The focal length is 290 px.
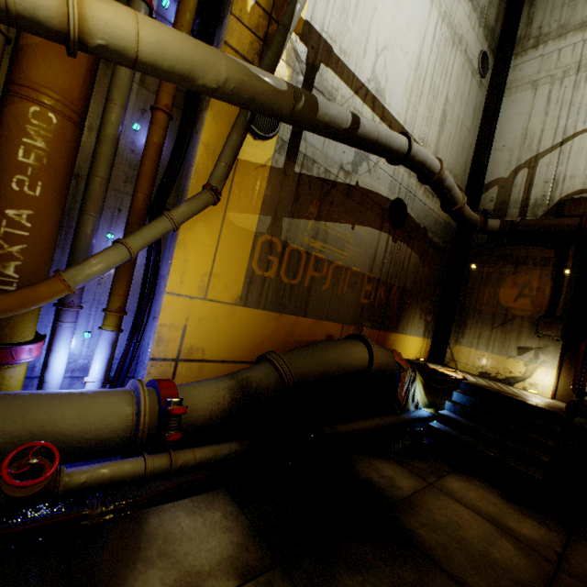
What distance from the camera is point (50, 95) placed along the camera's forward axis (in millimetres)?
3252

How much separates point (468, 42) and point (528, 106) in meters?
2.91

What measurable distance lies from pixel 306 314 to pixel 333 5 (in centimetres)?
623

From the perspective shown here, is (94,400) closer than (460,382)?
Yes

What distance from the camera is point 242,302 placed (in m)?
5.45

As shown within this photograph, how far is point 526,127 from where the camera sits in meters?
9.71

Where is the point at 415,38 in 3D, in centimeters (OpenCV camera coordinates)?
(315, -662, 761)

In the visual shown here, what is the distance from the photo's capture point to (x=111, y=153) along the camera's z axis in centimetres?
393

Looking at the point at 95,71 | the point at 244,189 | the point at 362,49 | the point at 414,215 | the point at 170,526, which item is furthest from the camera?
the point at 414,215

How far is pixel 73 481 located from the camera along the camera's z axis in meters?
2.67

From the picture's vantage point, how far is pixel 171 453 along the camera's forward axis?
327 cm

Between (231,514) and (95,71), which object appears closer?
(231,514)

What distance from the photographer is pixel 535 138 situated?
31.1 feet

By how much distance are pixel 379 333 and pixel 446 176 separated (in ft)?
14.3

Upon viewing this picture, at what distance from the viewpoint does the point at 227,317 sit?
529 cm

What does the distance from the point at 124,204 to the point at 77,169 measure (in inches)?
27.0

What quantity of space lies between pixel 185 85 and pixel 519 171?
10.8 metres

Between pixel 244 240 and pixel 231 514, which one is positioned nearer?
pixel 231 514

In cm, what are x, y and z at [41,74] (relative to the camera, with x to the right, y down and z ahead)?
(-274, -238, 319)

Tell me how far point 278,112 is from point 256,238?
6.77 ft

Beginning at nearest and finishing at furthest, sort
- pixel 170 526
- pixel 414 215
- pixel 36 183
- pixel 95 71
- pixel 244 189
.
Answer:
pixel 170 526
pixel 36 183
pixel 95 71
pixel 244 189
pixel 414 215

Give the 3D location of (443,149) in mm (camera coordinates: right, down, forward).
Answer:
(4742, -4568, 9281)

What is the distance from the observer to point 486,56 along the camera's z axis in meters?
10.2
